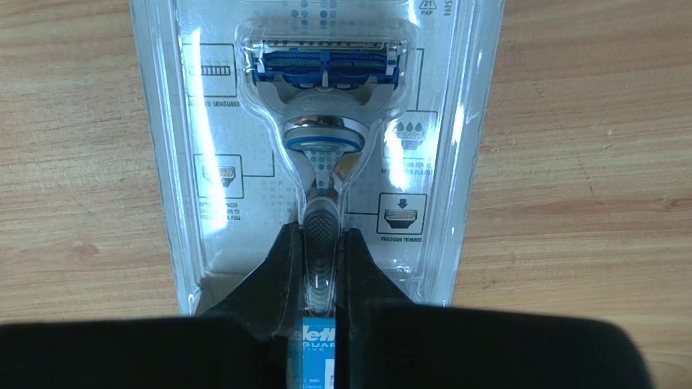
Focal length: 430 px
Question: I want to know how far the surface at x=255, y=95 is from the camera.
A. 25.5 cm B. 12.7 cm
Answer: B

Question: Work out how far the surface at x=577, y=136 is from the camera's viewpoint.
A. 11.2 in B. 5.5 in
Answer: B

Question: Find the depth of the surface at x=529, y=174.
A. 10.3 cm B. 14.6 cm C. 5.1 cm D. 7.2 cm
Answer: B

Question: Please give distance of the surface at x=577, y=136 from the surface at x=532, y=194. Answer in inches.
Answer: 0.9 in.

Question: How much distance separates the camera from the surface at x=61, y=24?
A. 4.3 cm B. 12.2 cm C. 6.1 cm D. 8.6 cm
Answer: B

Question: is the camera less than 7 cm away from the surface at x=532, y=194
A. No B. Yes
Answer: A

